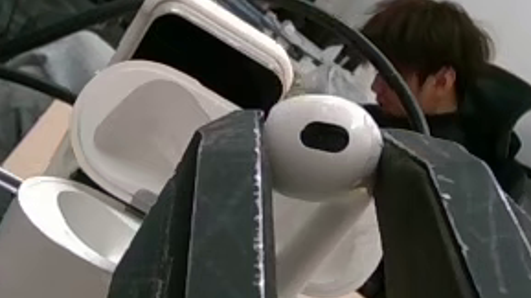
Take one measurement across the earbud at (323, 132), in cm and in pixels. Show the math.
True size ≈ 1.4 cm
Endpoints: (323, 96), (323, 199)
Apparent size = 199 − 96 = 103 px
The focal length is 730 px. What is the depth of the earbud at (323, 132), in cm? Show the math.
Depth = focal length × true size ÷ apparent size = 730 × 1.4 ÷ 103 = 9.9 cm
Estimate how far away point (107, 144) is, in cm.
17.0
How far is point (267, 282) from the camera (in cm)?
6.2
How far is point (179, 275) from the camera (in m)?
0.06
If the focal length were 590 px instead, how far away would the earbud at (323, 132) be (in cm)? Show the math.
Depth = focal length × true size ÷ apparent size = 590 × 1.4 ÷ 103 = 8.0 cm
